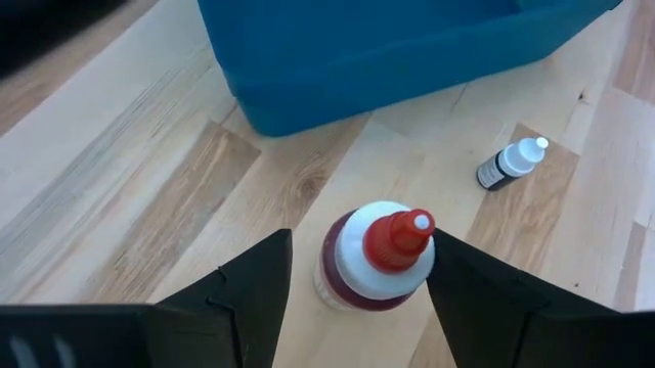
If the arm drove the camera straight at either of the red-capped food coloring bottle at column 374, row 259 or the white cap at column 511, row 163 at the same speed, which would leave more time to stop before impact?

the white cap

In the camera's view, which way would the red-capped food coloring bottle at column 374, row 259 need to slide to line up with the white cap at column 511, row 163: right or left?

right

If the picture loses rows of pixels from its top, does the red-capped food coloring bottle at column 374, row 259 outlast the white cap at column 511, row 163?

yes

